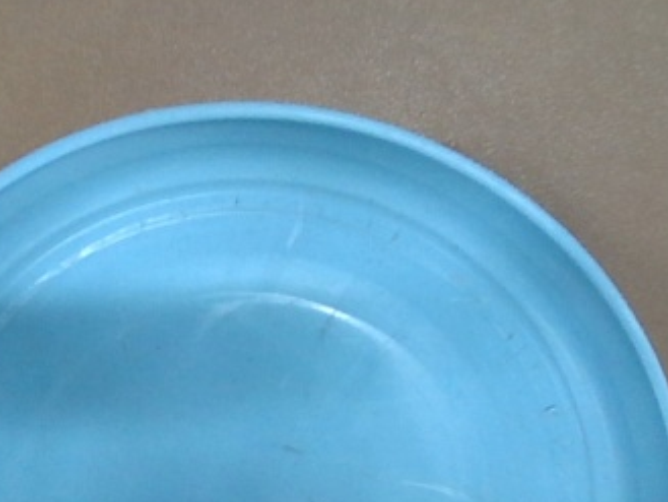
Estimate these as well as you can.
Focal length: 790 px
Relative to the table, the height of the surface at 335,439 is 0.0 cm.
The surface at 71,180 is 1.9 cm above the table.
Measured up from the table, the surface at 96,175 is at 1.7 cm.
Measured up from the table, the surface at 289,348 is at 0.0 cm.
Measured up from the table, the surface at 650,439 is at 2.2 cm.
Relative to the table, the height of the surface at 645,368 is 2.6 cm.
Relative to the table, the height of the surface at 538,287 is 1.5 cm.
